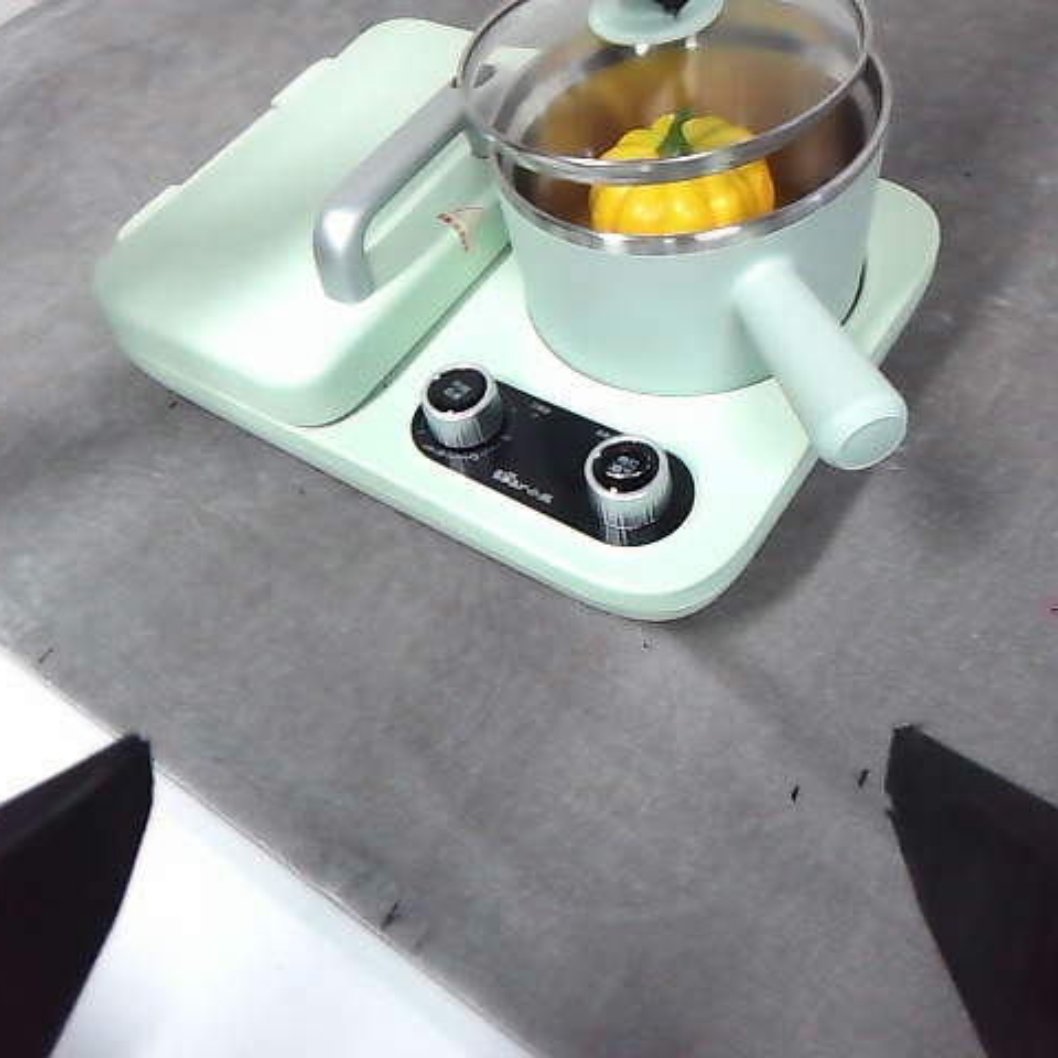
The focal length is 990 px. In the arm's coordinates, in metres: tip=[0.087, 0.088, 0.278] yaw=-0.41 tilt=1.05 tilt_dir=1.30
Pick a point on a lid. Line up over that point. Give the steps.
Lid: at (677, 67)
Where the gripper would land: below the image
Error right in the image ~ 0.039 m
Error up in the image ~ 0.355 m
Image right, in the arm's axes = (cos(yaw), sin(yaw)) = (cos(-0.41), sin(-0.41)) = (0.917, -0.399)
Image up, in the arm's axes = (-sin(yaw), cos(yaw)) = (0.399, 0.917)
Move = error right * image right + error up * image up = 0.039 * (0.917, -0.399) + 0.355 * (0.399, 0.917) = (0.177, 0.310) m
Goal = tip + move = (0.087, 0.088) + (0.177, 0.310) = (0.264, 0.398) m
Distance to move = sqrt(0.177**2 + 0.310**2) = 0.357 m
Lined up before the move (within 0.02 m)? 0.357 >= 0.02, so no
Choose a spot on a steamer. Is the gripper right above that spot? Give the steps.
Steamer: at (677, 309)
Where the gripper would land: below the image
Error right in the image ~ 0.026 m
Error up in the image ~ 0.250 m
Image right, in the arm's axes = (cos(yaw), sin(yaw)) = (cos(-0.41), sin(-0.41)) = (0.917, -0.399)
Image up, in the arm's axes = (-sin(yaw), cos(yaw)) = (0.399, 0.917)
Move = error right * image right + error up * image up = 0.026 * (0.917, -0.399) + 0.250 * (0.399, 0.917) = (0.124, 0.219) m
Goal = tip + move = (0.087, 0.088) + (0.124, 0.219) = (0.211, 0.307) m
Distance to move = sqrt(0.124**2 + 0.219**2) = 0.252 m
Lined up (within 0.02 m)? 0.252 >= 0.02, so no
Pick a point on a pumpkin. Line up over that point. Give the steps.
Pumpkin: at (682, 186)
Where the gripper would land: below the image
Error right in the image ~ 0.035 m
Error up in the image ~ 0.316 m
Image right, in the arm's axes = (cos(yaw), sin(yaw)) = (cos(-0.41), sin(-0.41)) = (0.917, -0.399)
Image up, in the arm's axes = (-sin(yaw), cos(yaw)) = (0.399, 0.917)
Move = error right * image right + error up * image up = 0.035 * (0.917, -0.399) + 0.316 * (0.399, 0.917) = (0.158, 0.276) m
Goal = tip + move = (0.087, 0.088) + (0.158, 0.276) = (0.245, 0.364) m
Distance to move = sqrt(0.158**2 + 0.276**2) = 0.318 m
Lined up before the move (within 0.02 m)? 0.318 >= 0.02, so no
